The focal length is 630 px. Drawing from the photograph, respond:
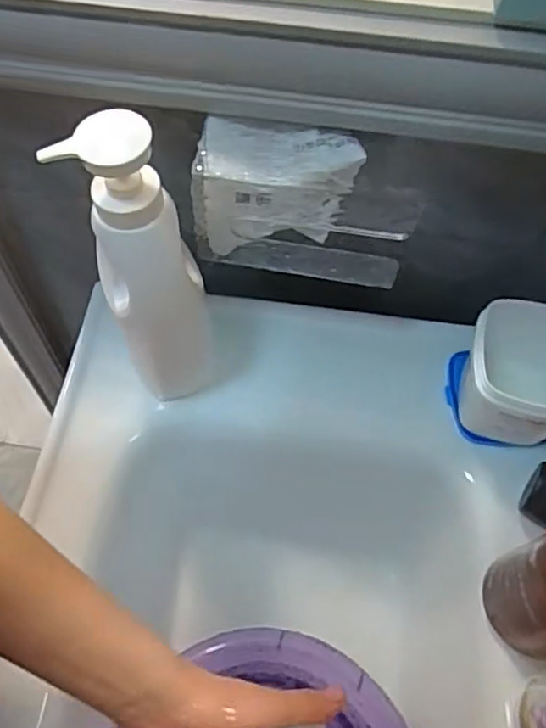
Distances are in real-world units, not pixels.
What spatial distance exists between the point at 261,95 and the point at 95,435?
1.167 ft

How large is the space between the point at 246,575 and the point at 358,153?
431 millimetres

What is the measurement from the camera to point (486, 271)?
654 mm

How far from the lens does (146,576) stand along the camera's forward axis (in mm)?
658

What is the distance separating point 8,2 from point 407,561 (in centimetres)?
57.8

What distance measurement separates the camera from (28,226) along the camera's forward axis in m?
0.654

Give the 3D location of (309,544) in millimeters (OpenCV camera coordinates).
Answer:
(35, 175, 646)

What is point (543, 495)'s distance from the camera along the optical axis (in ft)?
1.751

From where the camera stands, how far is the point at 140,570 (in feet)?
2.158

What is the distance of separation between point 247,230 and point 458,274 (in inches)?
10.79

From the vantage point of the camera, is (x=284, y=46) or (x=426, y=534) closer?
(x=284, y=46)

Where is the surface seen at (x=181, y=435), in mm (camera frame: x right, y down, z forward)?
(-90, 67, 619)

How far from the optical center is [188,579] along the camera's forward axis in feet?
2.170

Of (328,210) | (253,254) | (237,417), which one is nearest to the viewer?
(328,210)

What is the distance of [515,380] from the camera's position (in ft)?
1.792

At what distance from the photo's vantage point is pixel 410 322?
631mm

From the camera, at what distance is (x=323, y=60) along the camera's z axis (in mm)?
413

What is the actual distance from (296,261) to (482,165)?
0.559 ft

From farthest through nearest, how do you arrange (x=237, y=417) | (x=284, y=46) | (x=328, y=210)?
(x=237, y=417) → (x=328, y=210) → (x=284, y=46)

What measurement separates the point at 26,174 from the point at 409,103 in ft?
1.190

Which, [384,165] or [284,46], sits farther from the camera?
[384,165]

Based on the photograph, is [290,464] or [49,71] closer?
[49,71]

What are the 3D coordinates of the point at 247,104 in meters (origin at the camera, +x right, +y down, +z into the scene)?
(-0.019, -0.193, 0.447)
